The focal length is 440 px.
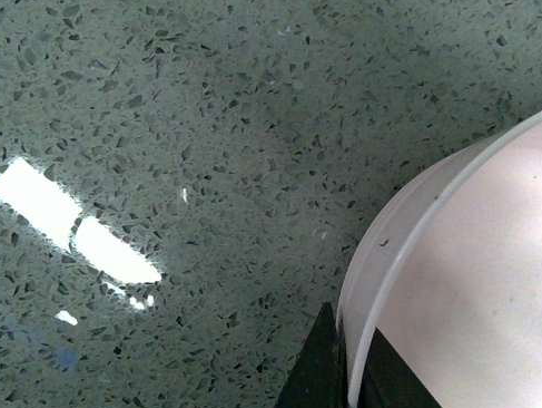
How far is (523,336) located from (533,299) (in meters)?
0.012

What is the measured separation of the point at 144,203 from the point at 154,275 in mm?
19

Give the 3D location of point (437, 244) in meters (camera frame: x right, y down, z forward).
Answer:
(0.047, 0.011, 0.122)

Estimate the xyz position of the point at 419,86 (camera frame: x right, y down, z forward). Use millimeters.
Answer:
(41, -33, 122)

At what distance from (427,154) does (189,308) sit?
0.078m

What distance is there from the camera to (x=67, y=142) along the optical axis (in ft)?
0.363

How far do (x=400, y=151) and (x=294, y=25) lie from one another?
44 millimetres

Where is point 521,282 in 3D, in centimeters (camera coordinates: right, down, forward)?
(7.4, 2.3, 12.6)

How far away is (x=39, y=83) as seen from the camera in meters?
0.109

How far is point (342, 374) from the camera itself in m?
0.081

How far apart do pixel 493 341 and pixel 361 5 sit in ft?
0.340

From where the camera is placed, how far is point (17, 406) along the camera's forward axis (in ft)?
0.370

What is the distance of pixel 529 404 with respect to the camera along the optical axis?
0.129 m

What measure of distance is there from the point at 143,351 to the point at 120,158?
5.0 centimetres

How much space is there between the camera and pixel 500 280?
0.125 meters

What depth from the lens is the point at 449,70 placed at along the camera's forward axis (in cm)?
12.3

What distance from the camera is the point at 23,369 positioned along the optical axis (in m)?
0.113

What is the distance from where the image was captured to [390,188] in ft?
0.402
